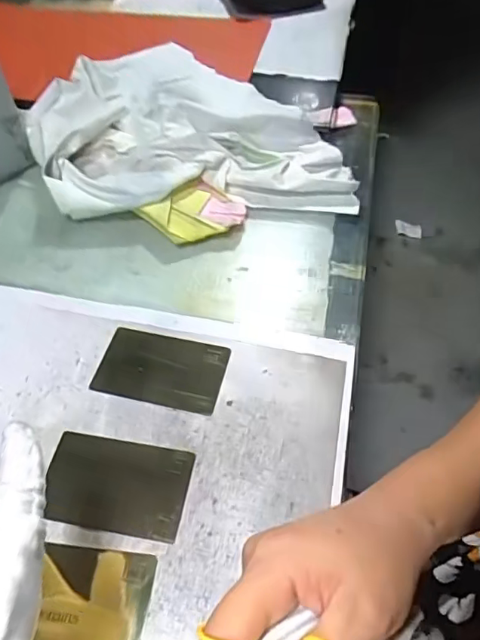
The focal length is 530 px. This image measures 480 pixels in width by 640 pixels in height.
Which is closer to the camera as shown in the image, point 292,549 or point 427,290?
point 292,549

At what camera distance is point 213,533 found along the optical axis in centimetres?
29.0

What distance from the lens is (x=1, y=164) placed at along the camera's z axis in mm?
495

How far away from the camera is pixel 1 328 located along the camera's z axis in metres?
0.383

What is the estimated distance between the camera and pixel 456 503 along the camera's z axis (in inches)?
9.97

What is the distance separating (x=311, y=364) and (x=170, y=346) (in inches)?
3.86

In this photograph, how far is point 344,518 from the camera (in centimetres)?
23.6

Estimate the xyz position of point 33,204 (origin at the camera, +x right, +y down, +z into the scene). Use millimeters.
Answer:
(-188, -106, 476)

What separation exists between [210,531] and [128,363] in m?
0.126

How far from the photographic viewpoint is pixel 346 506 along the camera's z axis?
0.841 feet

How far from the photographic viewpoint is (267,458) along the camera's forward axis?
0.314 metres

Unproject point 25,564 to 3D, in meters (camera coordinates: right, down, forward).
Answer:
(-0.075, 0.086, 0.185)

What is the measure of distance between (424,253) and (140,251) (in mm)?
1259

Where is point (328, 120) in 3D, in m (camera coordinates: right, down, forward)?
(0.090, -0.202, 0.532)

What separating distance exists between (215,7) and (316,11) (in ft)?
0.495

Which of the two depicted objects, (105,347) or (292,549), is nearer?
(292,549)

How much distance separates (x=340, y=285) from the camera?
0.410m

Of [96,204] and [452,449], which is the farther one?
[96,204]

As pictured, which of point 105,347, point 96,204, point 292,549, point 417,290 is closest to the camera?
point 292,549

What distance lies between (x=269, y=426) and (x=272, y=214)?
8.23 inches

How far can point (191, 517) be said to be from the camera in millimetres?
296

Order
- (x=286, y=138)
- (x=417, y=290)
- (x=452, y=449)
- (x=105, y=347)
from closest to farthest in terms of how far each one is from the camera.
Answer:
1. (x=452, y=449)
2. (x=105, y=347)
3. (x=286, y=138)
4. (x=417, y=290)

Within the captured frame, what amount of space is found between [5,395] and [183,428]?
122mm
